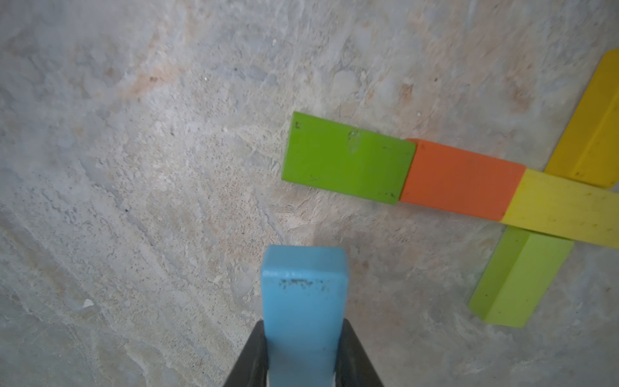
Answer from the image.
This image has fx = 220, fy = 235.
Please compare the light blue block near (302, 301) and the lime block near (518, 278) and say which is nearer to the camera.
The light blue block.
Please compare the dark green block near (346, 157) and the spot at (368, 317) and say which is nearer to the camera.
The dark green block near (346, 157).
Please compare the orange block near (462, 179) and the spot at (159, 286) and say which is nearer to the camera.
The orange block near (462, 179).
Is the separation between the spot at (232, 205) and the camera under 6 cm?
No.
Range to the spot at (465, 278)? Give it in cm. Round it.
15 cm.
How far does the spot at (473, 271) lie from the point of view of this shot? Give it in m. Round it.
0.15 m.
